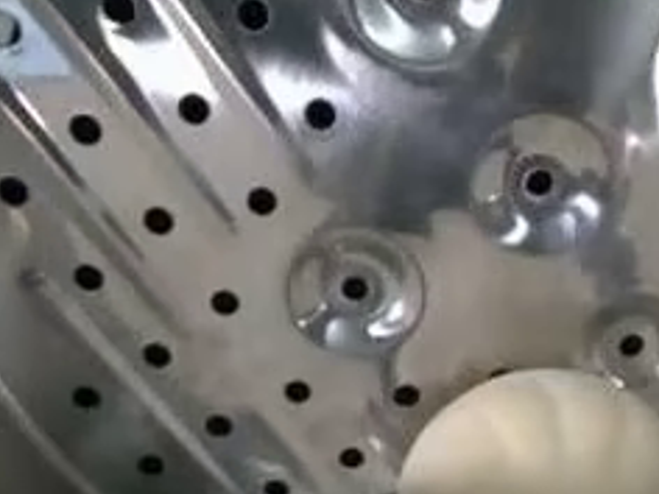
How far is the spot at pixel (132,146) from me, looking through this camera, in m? 0.211 metres
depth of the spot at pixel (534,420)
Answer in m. 0.225 metres
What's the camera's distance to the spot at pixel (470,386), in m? 0.228 metres
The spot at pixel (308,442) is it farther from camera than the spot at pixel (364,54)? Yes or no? yes
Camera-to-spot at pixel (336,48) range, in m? 0.198 metres
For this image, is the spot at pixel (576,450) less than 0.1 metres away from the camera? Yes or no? no
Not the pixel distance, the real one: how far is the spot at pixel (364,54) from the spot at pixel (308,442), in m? 0.103 metres
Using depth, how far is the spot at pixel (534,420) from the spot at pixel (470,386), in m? 0.018 metres
